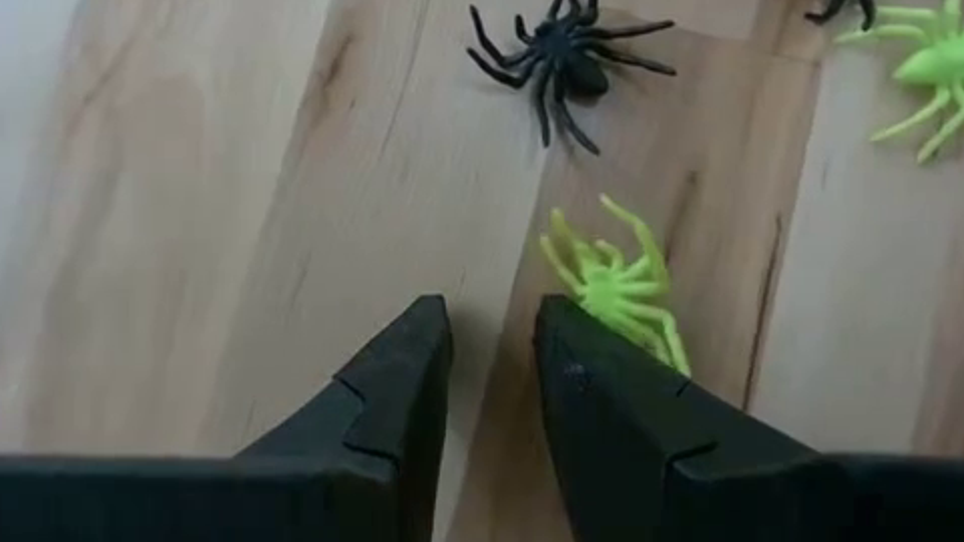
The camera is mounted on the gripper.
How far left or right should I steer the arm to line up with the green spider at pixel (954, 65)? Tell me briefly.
Close to 7.6 centimeters right.
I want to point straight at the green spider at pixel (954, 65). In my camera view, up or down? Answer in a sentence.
Move the hand up.
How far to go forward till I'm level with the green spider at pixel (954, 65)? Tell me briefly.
Around 1.4 centimeters forward.
